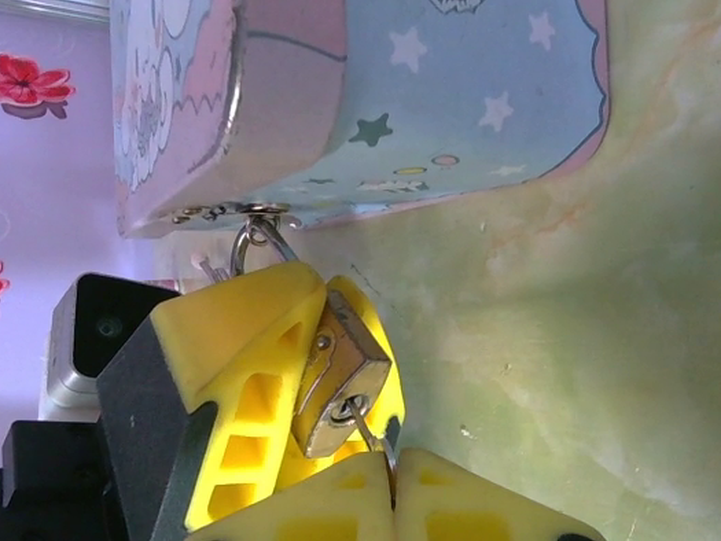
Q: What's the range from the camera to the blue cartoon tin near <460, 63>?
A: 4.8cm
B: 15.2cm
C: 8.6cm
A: C
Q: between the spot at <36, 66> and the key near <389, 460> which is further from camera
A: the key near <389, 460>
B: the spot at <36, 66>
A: B
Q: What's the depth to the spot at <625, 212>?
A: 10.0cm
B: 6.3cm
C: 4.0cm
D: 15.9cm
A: A
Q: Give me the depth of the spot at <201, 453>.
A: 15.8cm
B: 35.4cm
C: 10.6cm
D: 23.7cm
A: C
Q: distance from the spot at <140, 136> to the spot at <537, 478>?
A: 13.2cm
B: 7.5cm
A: A
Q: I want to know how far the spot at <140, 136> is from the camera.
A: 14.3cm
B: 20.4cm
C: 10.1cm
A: A
